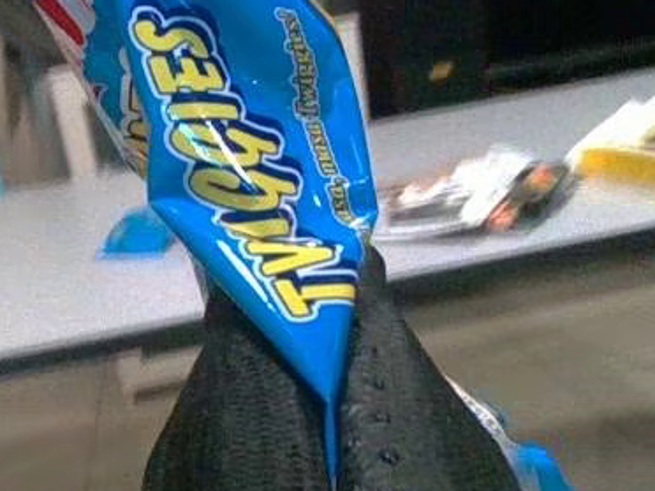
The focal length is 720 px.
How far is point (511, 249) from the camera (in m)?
0.524
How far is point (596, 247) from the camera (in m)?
0.523
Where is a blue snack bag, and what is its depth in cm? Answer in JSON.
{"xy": [213, 69], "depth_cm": 9.1}
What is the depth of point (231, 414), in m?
0.065
